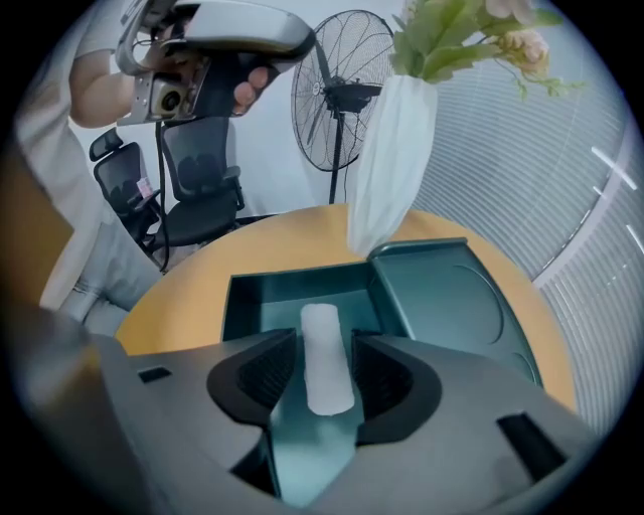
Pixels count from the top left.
box position in the image ... [263, 293]
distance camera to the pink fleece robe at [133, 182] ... Not in view.
